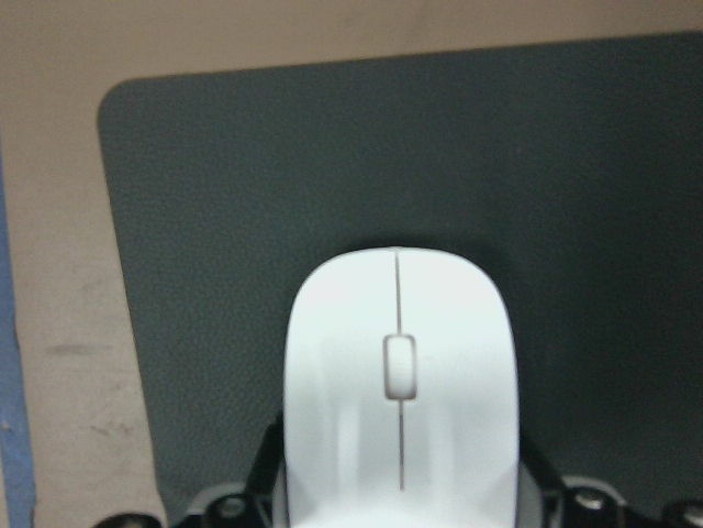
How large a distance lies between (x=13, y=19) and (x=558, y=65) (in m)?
0.142

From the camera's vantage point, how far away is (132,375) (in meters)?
0.150

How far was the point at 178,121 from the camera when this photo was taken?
0.445 ft

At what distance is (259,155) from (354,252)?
0.119ft

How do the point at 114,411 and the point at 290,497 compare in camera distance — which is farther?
the point at 114,411

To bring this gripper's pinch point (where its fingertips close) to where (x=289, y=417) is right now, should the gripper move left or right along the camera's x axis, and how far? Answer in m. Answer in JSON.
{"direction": "left", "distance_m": 0.028}

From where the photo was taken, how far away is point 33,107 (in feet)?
0.448

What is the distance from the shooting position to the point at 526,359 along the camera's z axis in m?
0.144

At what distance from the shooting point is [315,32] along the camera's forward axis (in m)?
0.131

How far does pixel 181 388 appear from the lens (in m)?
0.149

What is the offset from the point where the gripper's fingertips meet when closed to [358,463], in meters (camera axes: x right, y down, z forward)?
(-0.011, -0.009, -0.034)

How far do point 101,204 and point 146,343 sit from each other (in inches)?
1.62

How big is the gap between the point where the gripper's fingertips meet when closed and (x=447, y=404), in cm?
4.4

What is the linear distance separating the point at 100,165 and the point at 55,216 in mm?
20

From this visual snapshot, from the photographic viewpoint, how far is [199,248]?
0.464 ft

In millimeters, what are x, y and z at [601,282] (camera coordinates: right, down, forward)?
(68, 5, 140)

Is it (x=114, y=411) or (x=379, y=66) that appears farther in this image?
(x=114, y=411)

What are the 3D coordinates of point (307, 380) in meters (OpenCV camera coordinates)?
(-0.011, 0.028, 0.125)

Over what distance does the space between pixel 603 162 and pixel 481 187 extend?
32mm

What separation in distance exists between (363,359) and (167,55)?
3.67 inches

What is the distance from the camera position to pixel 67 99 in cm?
13.6

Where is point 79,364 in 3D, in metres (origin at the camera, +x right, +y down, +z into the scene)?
(-0.080, 0.030, 0.150)

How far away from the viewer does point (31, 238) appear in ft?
0.470
